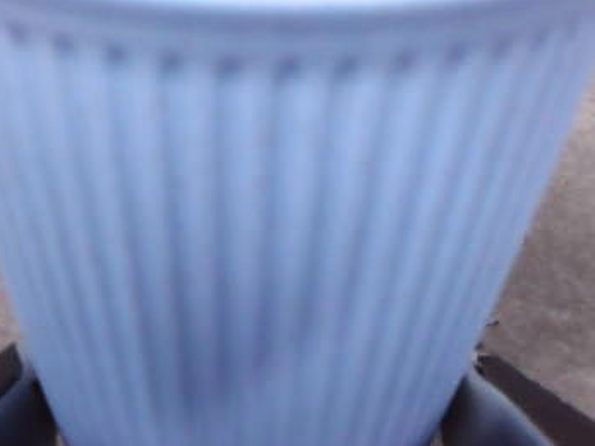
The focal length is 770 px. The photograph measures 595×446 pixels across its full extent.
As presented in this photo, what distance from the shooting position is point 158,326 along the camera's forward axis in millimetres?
72

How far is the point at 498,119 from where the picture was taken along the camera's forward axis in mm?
61

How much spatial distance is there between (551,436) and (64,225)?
65 mm

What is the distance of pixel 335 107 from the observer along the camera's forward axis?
0.181 feet

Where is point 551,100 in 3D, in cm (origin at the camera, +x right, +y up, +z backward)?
(2.1, 1.0, -6.5)

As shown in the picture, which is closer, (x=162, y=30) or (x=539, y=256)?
(x=162, y=30)

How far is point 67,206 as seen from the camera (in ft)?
0.213

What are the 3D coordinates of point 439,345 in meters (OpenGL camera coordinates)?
(0.015, -0.013, -0.083)

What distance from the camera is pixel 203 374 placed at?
77 mm

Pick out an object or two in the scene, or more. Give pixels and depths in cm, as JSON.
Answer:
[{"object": "cup", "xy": [256, 186], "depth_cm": 6.0}]

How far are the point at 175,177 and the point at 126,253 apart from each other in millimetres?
11

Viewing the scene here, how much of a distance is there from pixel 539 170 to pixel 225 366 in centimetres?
3.5

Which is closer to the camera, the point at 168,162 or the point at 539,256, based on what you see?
the point at 168,162

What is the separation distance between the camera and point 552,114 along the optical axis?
0.066 meters

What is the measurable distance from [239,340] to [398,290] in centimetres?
1.6

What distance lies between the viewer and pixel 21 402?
0.105 m

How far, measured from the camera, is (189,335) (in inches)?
2.85

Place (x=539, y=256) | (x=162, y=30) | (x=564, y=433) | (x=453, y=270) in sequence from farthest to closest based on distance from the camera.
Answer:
(x=539, y=256), (x=564, y=433), (x=453, y=270), (x=162, y=30)
